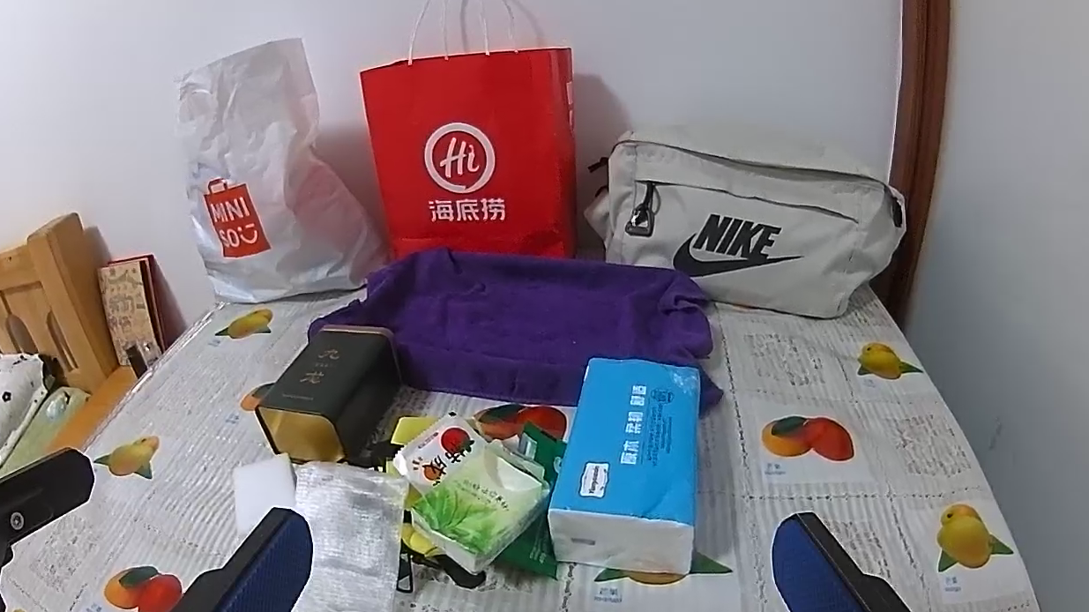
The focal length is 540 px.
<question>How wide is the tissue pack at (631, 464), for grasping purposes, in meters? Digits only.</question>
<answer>0.086</answer>
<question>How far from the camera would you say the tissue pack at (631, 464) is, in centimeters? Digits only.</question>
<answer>33.1</answer>
